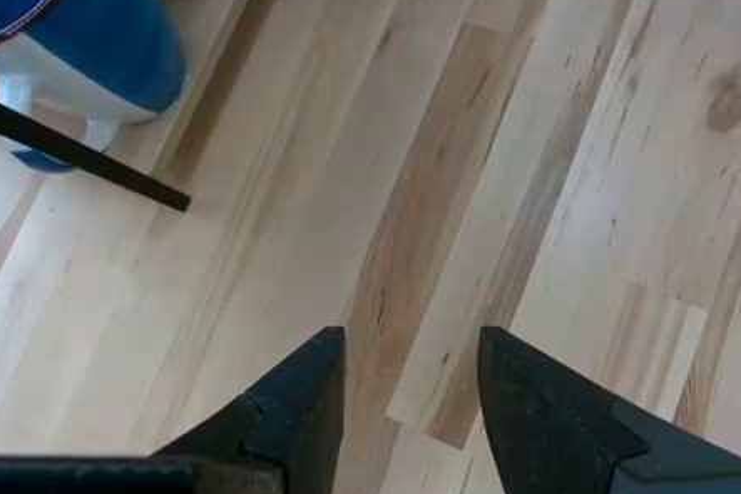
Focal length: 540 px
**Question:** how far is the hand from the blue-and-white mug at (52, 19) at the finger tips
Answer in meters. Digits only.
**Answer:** 0.192

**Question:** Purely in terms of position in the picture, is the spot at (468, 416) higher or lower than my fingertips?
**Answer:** lower

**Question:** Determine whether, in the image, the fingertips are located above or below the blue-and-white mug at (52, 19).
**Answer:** below

